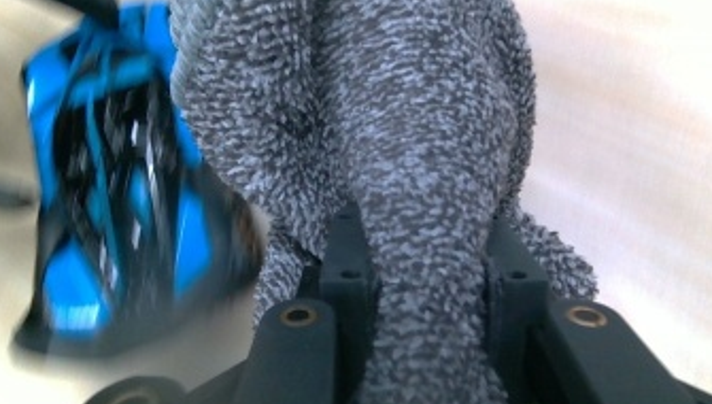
What depth does the camera see the surface at <222, 1> at? In cm, please. A rough figure will do. Answer: I'd estimate 8 centimeters.
Distance from camera to the cloth seen at <402, 120>: does it exceed 3 centimeters? (Y/N) Answer: Y.
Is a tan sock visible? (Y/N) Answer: N.
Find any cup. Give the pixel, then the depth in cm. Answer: This photo doesn't show any cup.
